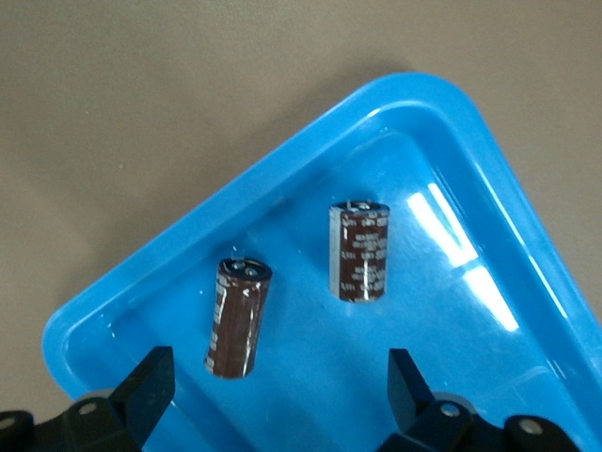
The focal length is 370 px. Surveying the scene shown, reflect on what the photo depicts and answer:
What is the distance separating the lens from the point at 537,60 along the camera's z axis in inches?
6.84

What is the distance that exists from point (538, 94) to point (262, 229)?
15.5 cm

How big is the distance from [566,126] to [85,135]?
9.92 inches

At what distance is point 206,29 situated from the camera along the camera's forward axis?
0.591ft

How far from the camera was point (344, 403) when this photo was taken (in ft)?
0.76

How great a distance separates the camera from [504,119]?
0.596 feet

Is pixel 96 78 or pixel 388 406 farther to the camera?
pixel 388 406

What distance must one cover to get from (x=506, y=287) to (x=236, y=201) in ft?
0.51

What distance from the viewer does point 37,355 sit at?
9.41 inches

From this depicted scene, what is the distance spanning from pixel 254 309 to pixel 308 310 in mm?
37

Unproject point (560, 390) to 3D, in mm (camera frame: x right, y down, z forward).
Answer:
(155, 97, 218)

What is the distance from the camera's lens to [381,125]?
175 mm

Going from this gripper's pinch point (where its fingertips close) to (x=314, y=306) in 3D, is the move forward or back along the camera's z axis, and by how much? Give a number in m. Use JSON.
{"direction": "forward", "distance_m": 0.049}

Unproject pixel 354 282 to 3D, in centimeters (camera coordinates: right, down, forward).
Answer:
(2.4, 2.6, 17.7)

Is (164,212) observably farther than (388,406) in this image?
No

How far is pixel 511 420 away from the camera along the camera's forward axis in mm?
99

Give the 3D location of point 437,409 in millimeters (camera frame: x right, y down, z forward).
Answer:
(39, 52, 105)

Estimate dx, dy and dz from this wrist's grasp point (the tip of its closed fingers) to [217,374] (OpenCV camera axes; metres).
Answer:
(-0.037, 0.017, 0.035)

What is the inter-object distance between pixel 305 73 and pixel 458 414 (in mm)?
159

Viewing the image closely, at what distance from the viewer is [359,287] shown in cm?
17.7

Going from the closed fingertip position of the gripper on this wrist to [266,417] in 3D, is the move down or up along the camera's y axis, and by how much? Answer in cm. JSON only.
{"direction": "down", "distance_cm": 6.0}

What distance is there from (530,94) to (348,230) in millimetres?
113

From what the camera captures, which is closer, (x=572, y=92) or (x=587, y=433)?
(x=572, y=92)

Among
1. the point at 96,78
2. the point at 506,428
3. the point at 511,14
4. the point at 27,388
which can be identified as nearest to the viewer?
the point at 506,428

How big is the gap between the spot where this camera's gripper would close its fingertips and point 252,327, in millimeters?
36

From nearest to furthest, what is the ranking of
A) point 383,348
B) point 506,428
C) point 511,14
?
1. point 506,428
2. point 511,14
3. point 383,348

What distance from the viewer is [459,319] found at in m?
0.21
